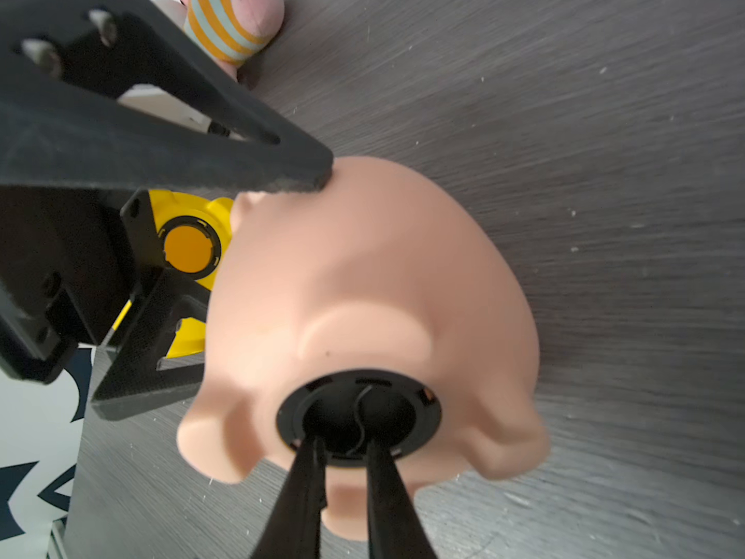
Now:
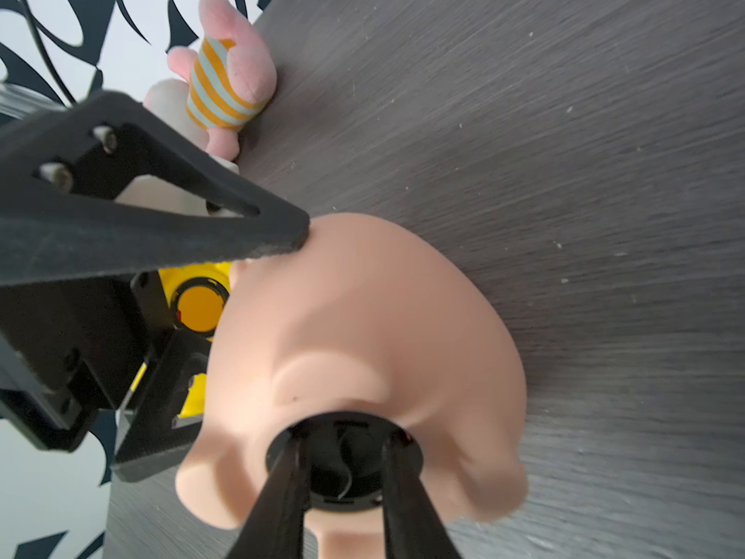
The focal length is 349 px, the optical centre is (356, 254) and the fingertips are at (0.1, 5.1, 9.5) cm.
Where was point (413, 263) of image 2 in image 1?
[443, 217]
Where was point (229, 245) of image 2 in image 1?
[245, 172]
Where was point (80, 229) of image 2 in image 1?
[70, 126]
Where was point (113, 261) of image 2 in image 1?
[108, 172]
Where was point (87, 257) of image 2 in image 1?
[78, 162]
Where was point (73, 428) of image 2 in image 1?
[49, 359]
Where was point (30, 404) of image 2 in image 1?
[2, 328]
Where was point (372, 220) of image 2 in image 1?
[398, 168]
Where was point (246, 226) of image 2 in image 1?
[265, 154]
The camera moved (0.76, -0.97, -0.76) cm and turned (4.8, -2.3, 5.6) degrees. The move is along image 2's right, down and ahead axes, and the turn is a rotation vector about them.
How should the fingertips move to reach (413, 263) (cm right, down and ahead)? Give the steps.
Same point in image 1: (443, 217)
Lens distortion: small, but non-square pixels can throw off triangulation
Estimated depth ≈ 10.4 cm
Right of the camera = (x - centre x) * depth / focal length = (413 - 356) * 10.4 / 349 = 1.7 cm
Down from the camera = (y - centre y) * depth / focal length = (263 - 254) * 10.4 / 349 = 0.3 cm
From the fingertips = (right, down, depth) - fingertips = (1.7, 0.3, 10.4) - (0.1, 5.1, 9.5) = (1.6, -4.8, 0.9) cm
Is that point where the fingertips would close? no
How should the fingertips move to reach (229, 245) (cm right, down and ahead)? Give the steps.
Same point in image 1: (245, 172)
Lens distortion: small, but non-square pixels can throw off triangulation
Estimated depth ≈ 9.3 cm
Right of the camera = (x - centre x) * depth / focal length = (229 - 356) * 9.3 / 349 = -3.4 cm
Down from the camera = (y - centre y) * depth / focal length = (245 - 254) * 9.3 / 349 = -0.2 cm
From the fingertips = (right, down, depth) - fingertips = (-3.4, -0.2, 9.3) - (0.1, 5.1, 9.5) = (-3.5, -5.3, -0.2) cm
Is that point where the fingertips would close? no
